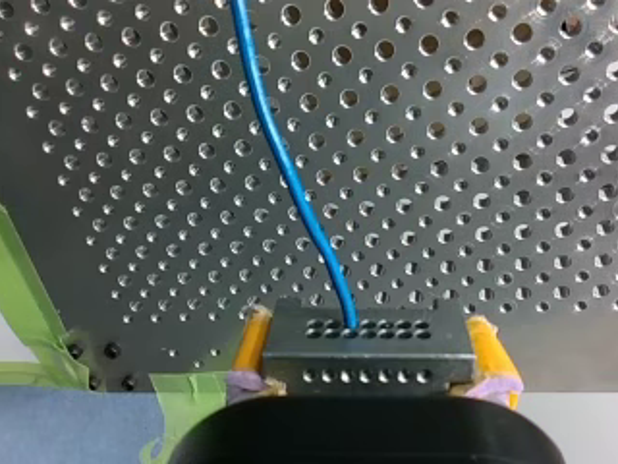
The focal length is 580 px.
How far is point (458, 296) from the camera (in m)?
0.34
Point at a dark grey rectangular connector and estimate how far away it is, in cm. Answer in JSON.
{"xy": [406, 354], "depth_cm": 10.9}
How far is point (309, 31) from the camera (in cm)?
26.6
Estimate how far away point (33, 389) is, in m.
0.54
